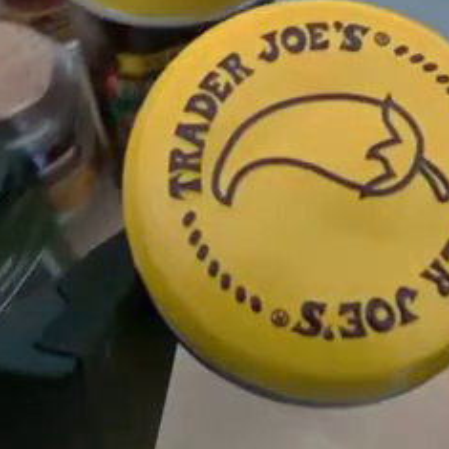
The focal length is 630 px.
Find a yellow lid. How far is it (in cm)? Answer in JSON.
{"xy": [325, 171], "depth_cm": 7.3}
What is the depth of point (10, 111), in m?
0.15
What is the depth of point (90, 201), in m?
0.20
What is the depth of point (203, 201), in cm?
7.2
